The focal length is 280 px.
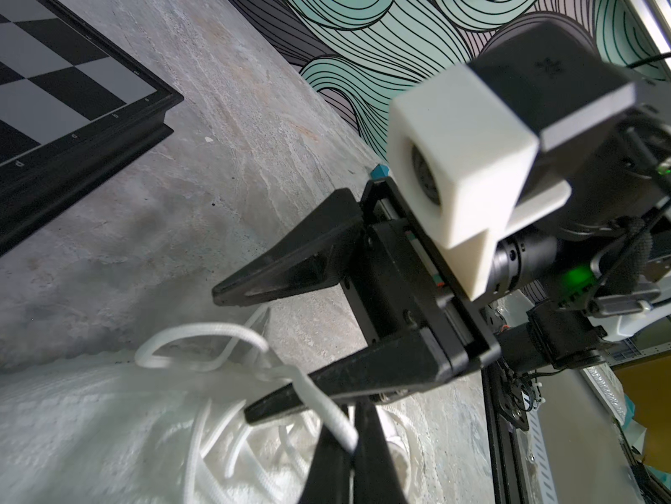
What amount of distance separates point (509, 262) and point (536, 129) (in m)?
0.114

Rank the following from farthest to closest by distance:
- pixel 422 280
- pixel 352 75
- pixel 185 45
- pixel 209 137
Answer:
1. pixel 352 75
2. pixel 185 45
3. pixel 209 137
4. pixel 422 280

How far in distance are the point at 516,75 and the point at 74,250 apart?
245mm

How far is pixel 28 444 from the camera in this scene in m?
0.116

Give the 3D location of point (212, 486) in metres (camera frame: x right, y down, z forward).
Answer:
(-0.050, 0.091, 0.118)

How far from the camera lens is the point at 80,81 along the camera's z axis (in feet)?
0.676

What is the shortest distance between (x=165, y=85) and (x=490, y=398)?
1.658 feet

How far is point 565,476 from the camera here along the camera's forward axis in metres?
0.394

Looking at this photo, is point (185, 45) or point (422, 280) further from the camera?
point (185, 45)

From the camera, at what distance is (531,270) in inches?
6.72

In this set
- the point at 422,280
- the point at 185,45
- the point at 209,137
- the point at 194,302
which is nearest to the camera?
the point at 422,280

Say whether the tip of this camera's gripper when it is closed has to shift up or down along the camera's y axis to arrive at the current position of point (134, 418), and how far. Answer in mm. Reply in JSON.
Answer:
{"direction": "down", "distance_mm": 20}

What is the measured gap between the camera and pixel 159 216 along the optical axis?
233 mm

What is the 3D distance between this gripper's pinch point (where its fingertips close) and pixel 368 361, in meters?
0.026

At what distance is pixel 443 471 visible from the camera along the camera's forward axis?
0.883 ft

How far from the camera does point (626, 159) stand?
0.116 m

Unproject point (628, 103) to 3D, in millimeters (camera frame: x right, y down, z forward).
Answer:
(77, -37, 70)

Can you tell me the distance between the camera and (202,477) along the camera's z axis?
0.119 m

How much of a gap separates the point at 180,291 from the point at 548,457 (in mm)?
531

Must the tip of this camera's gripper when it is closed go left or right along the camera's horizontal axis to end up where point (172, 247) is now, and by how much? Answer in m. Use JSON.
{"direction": "left", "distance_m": 0.131}

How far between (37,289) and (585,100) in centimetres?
25.6

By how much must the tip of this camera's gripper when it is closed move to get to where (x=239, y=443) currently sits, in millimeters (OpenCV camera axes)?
(-50, 31, 38)

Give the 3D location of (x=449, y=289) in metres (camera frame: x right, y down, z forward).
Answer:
(0.053, 0.016, 0.128)

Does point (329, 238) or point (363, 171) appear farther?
point (363, 171)

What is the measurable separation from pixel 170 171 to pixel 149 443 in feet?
0.677

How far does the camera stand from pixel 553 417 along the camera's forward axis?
468 millimetres

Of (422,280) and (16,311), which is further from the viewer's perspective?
(16,311)
